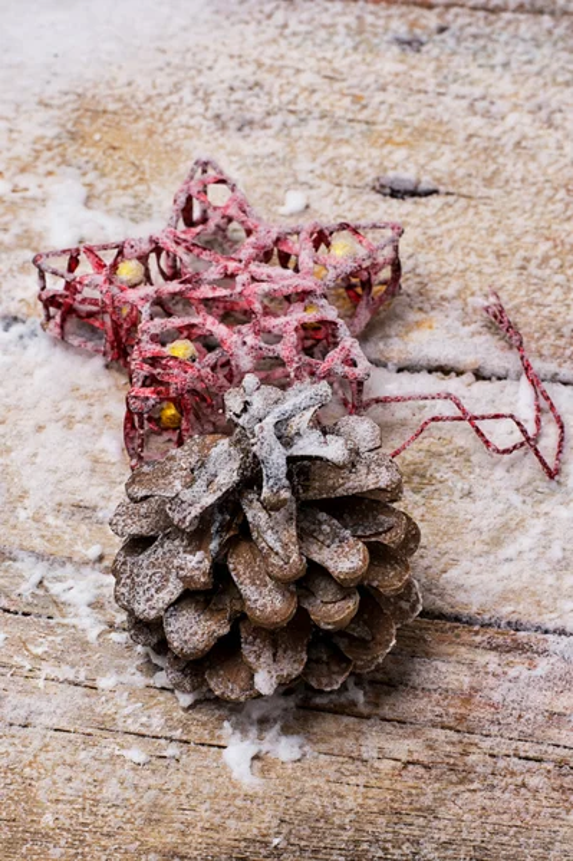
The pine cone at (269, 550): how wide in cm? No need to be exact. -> 6 cm.
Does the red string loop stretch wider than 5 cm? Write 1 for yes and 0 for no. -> 0
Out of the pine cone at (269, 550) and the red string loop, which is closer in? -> The pine cone.
